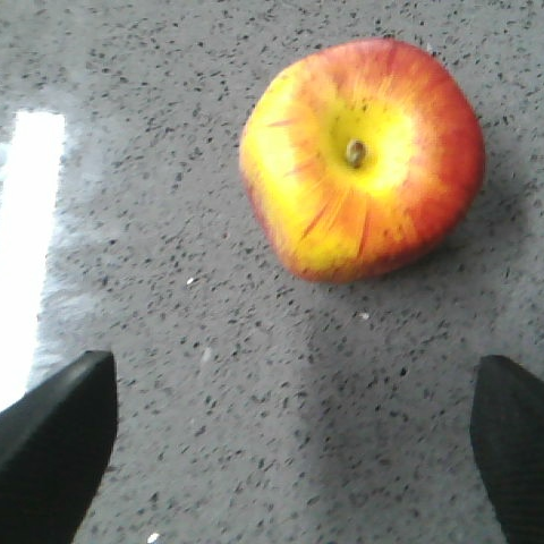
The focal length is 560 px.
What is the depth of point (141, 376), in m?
0.202
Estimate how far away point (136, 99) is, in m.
0.216
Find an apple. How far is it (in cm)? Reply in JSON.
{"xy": [363, 150], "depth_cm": 14.8}
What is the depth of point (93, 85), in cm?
21.7
